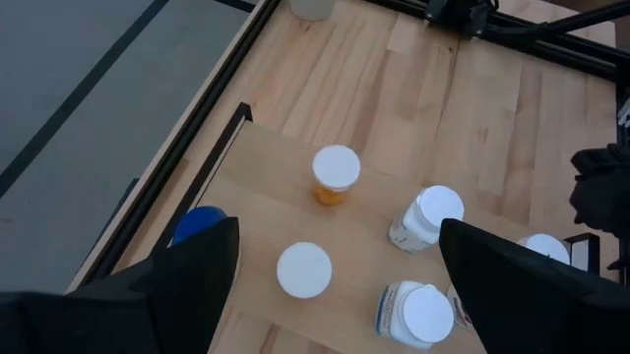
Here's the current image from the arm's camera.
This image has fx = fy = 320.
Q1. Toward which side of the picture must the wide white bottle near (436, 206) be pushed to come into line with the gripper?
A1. left

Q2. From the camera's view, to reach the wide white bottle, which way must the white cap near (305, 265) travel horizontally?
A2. right

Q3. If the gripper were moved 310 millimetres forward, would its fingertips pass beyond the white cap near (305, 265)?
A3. yep

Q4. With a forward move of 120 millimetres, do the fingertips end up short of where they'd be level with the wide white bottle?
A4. yep

